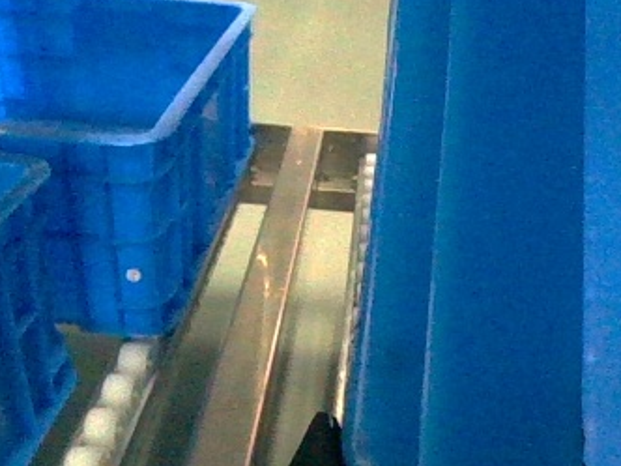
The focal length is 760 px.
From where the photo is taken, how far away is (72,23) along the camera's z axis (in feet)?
2.946

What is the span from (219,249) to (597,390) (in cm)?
54.9

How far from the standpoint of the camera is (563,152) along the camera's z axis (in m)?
0.077

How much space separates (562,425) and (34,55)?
94.4 centimetres

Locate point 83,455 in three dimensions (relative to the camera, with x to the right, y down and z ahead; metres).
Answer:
(-0.143, 0.142, 0.485)

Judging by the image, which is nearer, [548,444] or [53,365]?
[548,444]

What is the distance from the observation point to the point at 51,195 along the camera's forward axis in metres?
0.524

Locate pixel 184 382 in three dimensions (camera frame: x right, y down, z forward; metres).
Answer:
(-0.101, 0.122, 0.615)

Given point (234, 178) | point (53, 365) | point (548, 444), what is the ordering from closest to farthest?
1. point (548, 444)
2. point (53, 365)
3. point (234, 178)

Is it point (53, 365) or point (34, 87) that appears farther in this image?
point (34, 87)

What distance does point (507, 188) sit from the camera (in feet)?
0.251

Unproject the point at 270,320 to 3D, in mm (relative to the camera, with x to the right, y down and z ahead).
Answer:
(-35, 79, 678)

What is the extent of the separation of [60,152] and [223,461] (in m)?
0.243

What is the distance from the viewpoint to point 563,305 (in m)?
0.071

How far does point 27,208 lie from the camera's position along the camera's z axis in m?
0.444

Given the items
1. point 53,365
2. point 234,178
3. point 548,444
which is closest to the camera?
point 548,444

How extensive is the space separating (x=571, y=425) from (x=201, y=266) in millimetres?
604

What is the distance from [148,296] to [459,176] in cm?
50.7

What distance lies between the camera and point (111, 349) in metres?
0.596

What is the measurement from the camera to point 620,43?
270 millimetres

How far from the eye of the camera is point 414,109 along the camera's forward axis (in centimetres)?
10.8

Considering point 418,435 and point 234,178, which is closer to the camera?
point 418,435

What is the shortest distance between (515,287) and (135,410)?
1.641 ft
